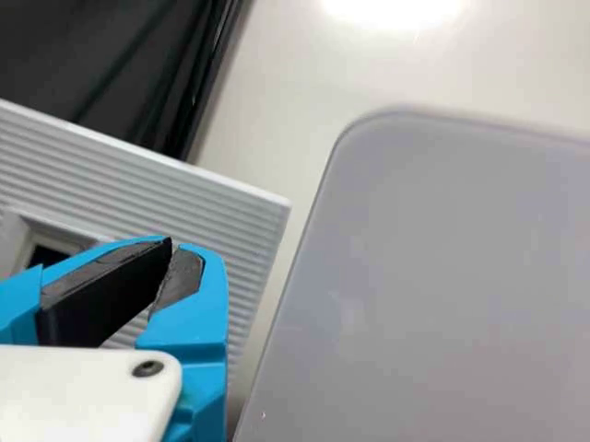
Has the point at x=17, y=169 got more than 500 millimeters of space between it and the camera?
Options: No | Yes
No
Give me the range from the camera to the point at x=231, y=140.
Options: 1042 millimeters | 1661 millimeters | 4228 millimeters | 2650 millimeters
1042 millimeters
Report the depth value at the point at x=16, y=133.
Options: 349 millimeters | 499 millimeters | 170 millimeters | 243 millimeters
349 millimeters
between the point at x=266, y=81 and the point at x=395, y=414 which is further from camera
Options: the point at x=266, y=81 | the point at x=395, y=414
the point at x=266, y=81
